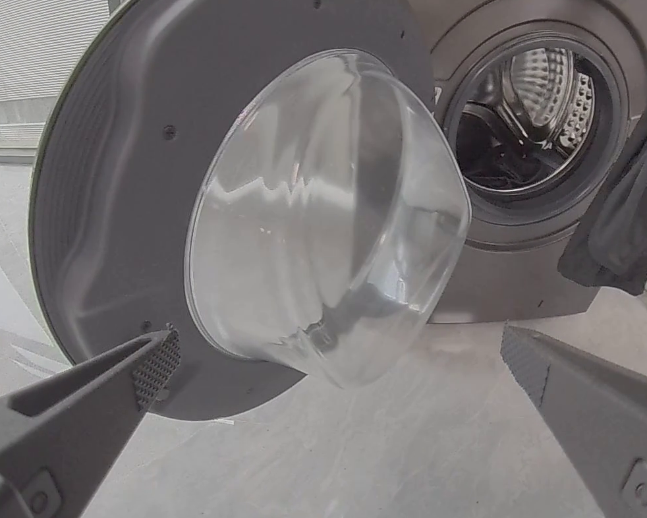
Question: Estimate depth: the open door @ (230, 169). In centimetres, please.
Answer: 19.2

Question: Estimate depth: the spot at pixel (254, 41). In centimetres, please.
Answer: 16.2

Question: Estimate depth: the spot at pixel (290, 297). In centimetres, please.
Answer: 21.5

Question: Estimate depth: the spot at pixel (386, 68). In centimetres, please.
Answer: 28.0

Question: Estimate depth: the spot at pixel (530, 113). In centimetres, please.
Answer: 69.8

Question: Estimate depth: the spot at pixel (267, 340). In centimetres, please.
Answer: 23.3

